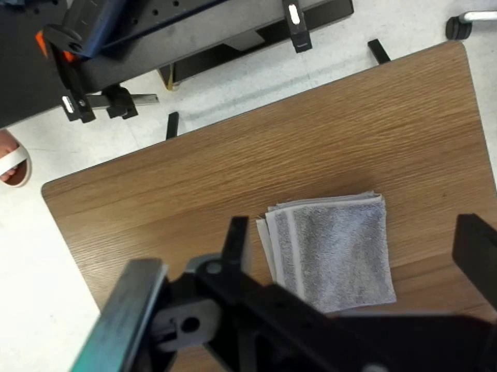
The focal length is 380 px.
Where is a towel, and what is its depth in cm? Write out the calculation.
Location: (342, 253)
Edge pixels: (267, 262), (388, 247)
Apparent size = sqrt((388 - 267)**2 + (262 - 247)**2) = 122 px
Real size ~ 17.8 cm
Distance from the camera = focal length * real size / apparent size = 380 * 17.8 / 122 = 55.4 cm
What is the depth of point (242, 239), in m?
0.134
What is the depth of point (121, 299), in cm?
9.9
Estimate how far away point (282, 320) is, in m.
0.086
